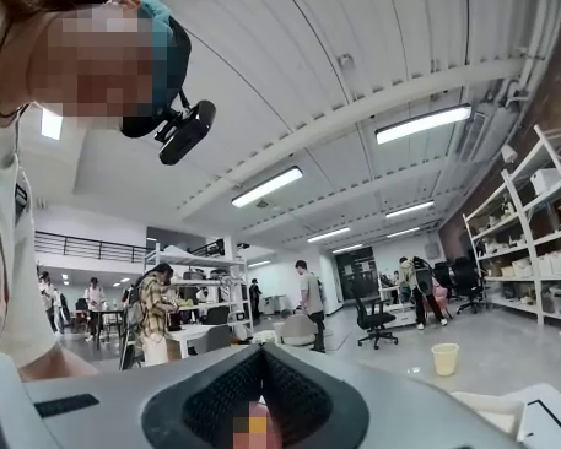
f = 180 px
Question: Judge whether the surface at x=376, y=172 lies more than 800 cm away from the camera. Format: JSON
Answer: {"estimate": false}

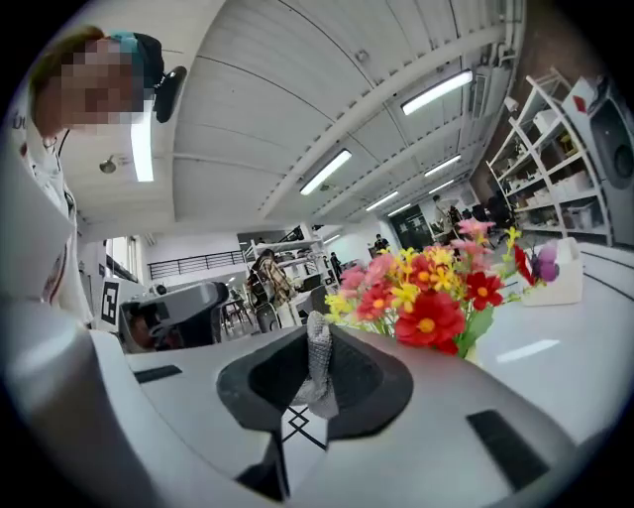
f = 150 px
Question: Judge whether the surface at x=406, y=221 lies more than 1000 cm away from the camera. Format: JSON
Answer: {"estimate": false}

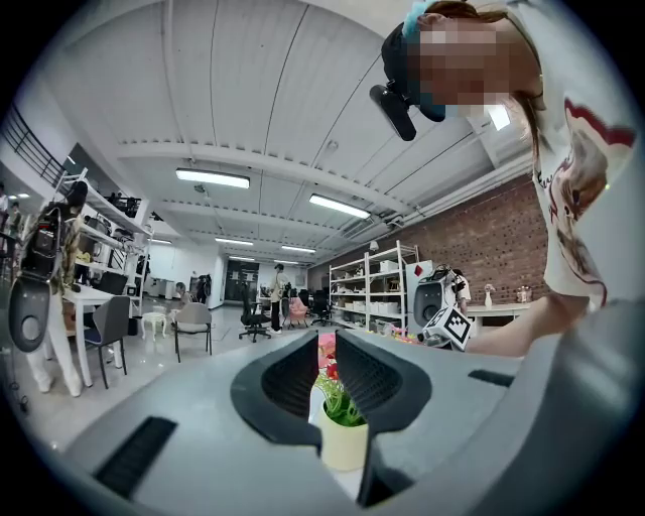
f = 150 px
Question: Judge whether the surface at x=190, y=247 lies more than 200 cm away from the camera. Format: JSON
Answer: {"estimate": true}

